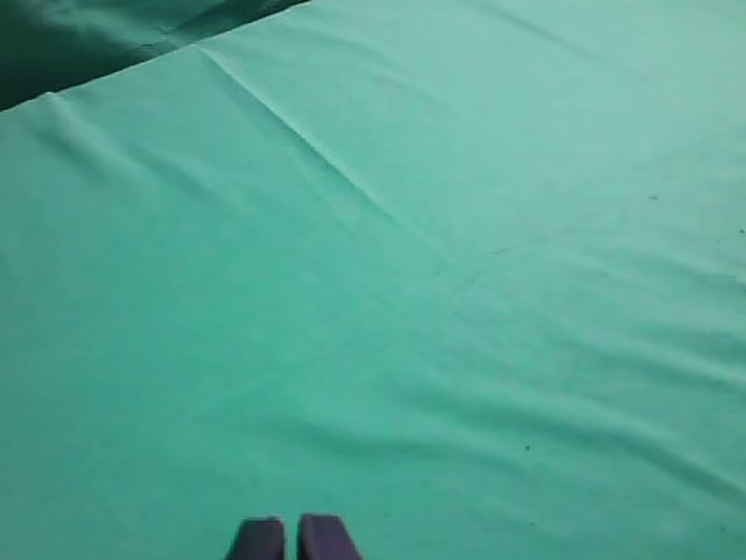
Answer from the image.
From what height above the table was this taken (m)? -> 0.326
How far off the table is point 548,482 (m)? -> 0.000
